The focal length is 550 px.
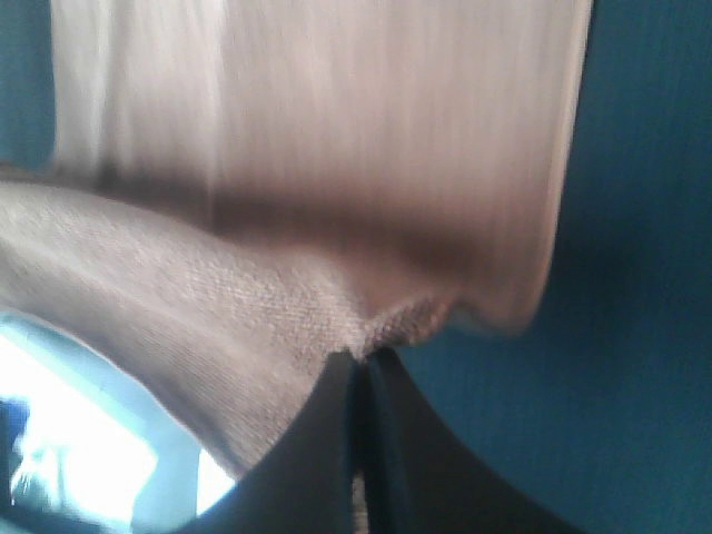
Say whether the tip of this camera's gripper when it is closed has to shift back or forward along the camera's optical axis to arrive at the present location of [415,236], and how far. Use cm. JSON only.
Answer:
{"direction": "forward", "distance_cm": 9.9}

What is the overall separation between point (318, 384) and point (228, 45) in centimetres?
20.7

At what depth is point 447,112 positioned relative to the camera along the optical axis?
0.21 meters

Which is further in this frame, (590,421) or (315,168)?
(315,168)

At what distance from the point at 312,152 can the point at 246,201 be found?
1.83 inches

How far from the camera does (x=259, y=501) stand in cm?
6.7

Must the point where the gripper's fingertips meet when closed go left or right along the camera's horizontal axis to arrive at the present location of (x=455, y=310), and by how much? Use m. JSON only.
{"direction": "right", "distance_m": 0.039}

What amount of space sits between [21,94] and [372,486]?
38.1cm

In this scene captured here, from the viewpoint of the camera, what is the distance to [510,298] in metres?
0.20

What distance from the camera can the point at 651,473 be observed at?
189 millimetres

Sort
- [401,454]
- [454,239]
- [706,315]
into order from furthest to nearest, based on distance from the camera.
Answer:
[454,239] → [706,315] → [401,454]

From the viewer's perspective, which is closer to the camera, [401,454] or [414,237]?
[401,454]

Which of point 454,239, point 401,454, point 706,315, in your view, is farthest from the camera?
point 454,239

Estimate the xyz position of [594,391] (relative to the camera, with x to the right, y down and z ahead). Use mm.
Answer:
(83, 50, 195)

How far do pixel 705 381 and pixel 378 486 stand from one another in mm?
133

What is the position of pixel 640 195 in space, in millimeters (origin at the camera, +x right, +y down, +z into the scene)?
(89, -17, 176)

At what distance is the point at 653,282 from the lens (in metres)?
0.18

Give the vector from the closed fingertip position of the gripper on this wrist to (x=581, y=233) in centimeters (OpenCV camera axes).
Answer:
(7.5, -3.6, 6.7)

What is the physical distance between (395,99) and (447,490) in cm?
17.2

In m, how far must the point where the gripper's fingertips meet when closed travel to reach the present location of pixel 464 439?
0.12

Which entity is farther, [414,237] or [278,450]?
[414,237]

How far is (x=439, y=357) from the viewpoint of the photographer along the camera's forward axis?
0.23 meters

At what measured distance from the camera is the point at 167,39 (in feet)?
0.92

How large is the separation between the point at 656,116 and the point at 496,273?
71 mm

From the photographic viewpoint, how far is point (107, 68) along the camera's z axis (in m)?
0.32

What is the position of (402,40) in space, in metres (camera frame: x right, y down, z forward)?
(0.017, -0.078, 0.212)

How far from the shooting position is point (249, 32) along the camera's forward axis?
25.3 centimetres
